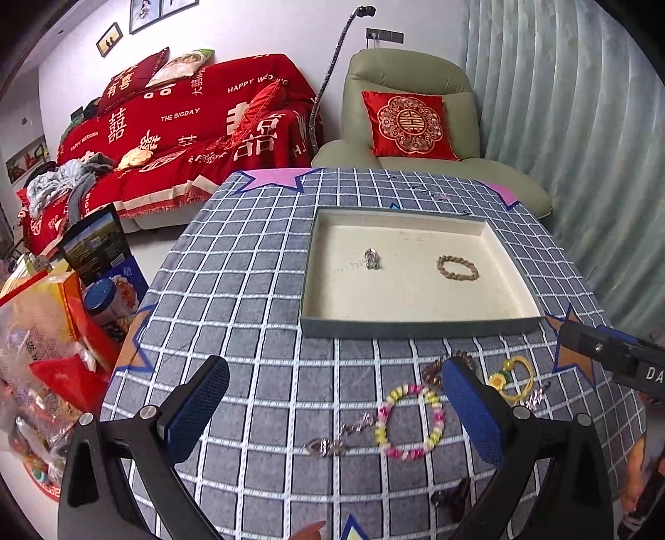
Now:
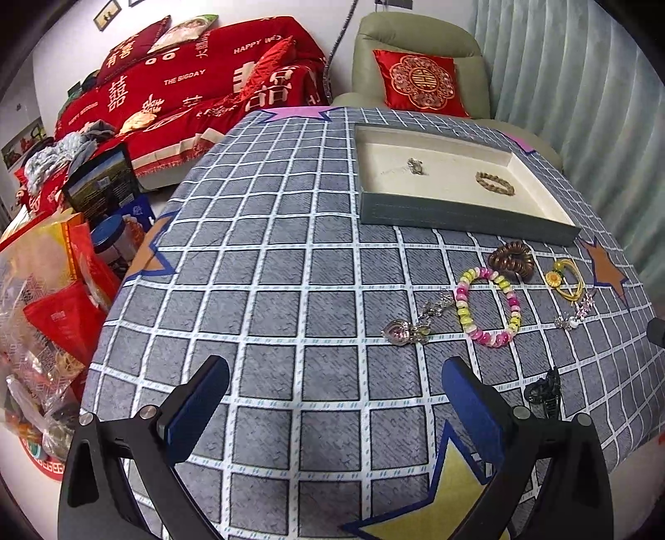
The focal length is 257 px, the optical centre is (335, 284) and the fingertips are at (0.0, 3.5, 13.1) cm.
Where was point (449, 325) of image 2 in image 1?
[367, 440]
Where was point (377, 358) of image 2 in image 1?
[300, 464]
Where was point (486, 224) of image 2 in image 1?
[428, 333]
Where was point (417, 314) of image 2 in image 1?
[339, 430]
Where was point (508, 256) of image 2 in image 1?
[439, 373]
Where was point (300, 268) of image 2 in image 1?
[248, 383]
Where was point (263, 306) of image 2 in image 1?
[219, 414]
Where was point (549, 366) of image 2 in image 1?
[466, 473]
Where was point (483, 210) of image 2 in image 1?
[423, 324]
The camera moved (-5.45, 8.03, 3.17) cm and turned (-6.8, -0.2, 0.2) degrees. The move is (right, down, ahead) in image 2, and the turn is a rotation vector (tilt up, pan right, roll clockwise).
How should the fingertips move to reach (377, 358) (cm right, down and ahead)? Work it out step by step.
Same point in image 1: (300, 464)
Lens distortion: too large to triangulate
Estimated depth ~ 15.7 cm
Right of the camera ~ 2.6 cm
Down from the camera ~ 4.7 cm
From the fingertips = (right, down, depth) - fingertips = (2.6, 4.7, 15.7) - (0.0, 3.5, 13.1) = (2.6, 1.2, 2.6) cm
Between the fingers? no
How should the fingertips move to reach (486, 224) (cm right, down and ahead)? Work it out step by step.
Same point in image 1: (428, 333)
Lens distortion: too large to triangulate
Estimated depth ~ 22.0 cm
Right of the camera ~ 15.0 cm
Down from the camera ~ -6.0 cm
From the fingertips = (right, down, depth) - fingertips = (15.0, -6.0, 22.0) - (0.0, 3.5, 13.1) = (15.0, -9.5, 8.9) cm
Between the fingers? no
